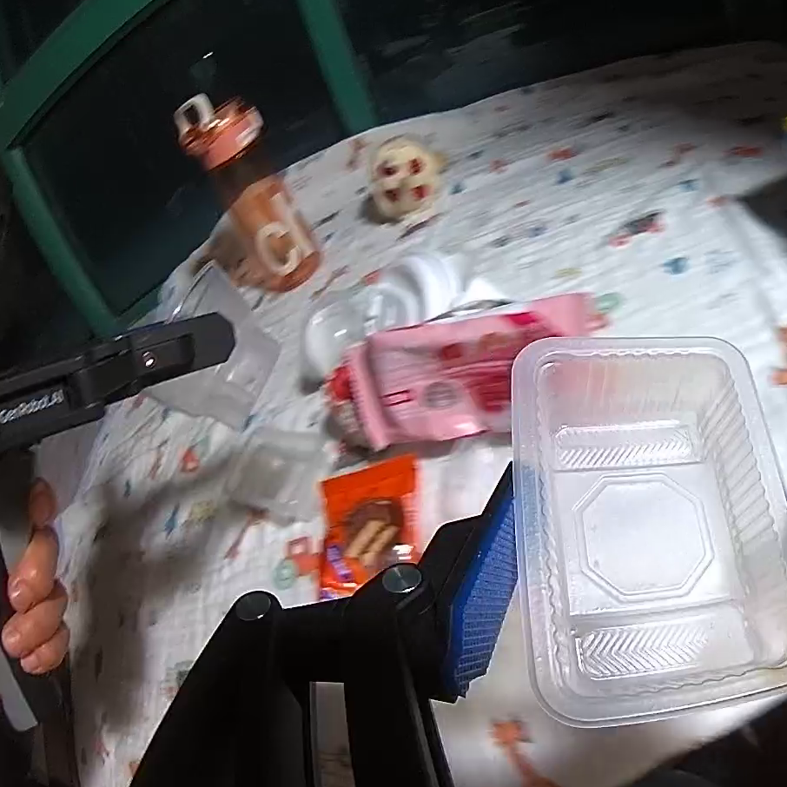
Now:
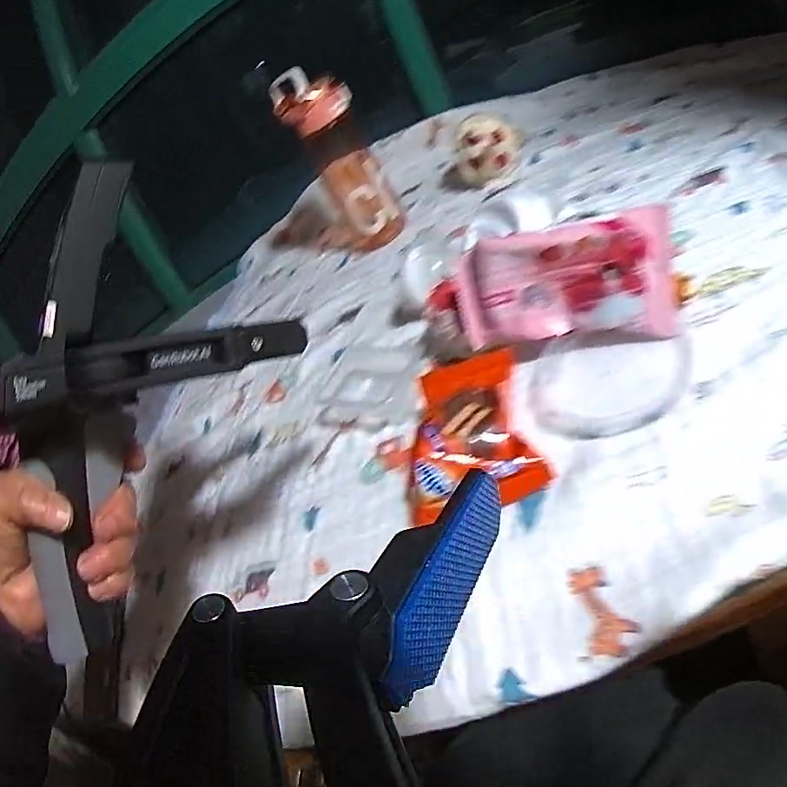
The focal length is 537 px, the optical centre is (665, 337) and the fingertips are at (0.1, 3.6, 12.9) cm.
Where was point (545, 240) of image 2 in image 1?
[445, 335]
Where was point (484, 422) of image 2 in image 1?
[389, 545]
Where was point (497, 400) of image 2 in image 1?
[402, 516]
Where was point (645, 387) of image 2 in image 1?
[566, 502]
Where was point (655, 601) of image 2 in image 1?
[581, 765]
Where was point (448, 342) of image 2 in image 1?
[351, 433]
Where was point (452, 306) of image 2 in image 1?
[350, 398]
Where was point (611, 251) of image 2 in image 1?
[520, 348]
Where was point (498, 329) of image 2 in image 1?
[400, 429]
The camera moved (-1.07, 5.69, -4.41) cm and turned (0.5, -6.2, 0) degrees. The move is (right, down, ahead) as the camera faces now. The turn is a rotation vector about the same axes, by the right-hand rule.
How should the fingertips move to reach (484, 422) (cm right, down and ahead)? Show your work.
Same point in image 1: (389, 545)
Lens distortion: too large to triangulate
Depth by eye ≈ 28.0 cm
Right of the camera ≈ -9.9 cm
Down from the camera ≈ 4.7 cm
From the fingertips = (right, down, depth) - fingertips = (-9.9, 4.7, 28.0) - (0.1, 3.6, 12.9) = (-10.0, 1.1, 15.1) cm
Between the fingers? no
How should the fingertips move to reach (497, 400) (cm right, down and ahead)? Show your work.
Same point in image 1: (402, 516)
Lens distortion: too large to triangulate
Depth by eye ≈ 29.3 cm
Right of the camera ≈ -9.5 cm
Down from the camera ≈ 3.5 cm
From the fingertips = (right, down, depth) - fingertips = (-9.5, 3.5, 29.3) - (0.1, 3.6, 12.9) = (-9.6, -0.1, 16.4) cm
Between the fingers? no
